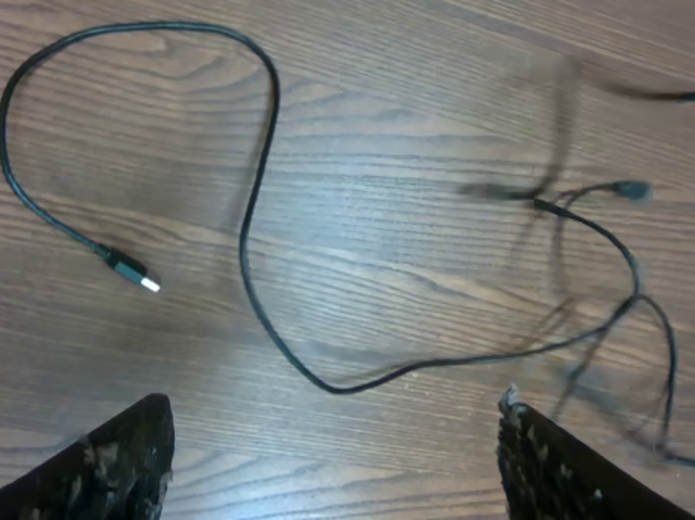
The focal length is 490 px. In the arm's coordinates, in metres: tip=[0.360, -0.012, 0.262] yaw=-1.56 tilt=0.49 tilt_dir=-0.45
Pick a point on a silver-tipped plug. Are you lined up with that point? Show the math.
Silver-tipped plug: pixel (137, 274)
Where the gripper would land: (257, 291)
Gap right in the image ≈ -0.080 m
Gap up in the image ≈ 0.014 m
Image right, in the arm's axes = (cos(yaw), sin(yaw)) = (cos(-1.56), sin(-1.56)) = (0.011, -1.000)
Image up, in the arm's axes = (-sin(yaw), cos(yaw)) = (1.000, 0.011)
Move = gap right × image right + gap up × image up = -0.080 × (0.011, -1.000) + 0.014 × (1.000, 0.011) = (0.013, 0.080) m
Goal = tip + move = (0.360, -0.012) + (0.013, 0.080) = (0.373, 0.068) m
Distance to move = √(0.013² + 0.080²) = 0.081 m
Lined up (within 0.02 m)? 0.081 ≥ 0.02, so no
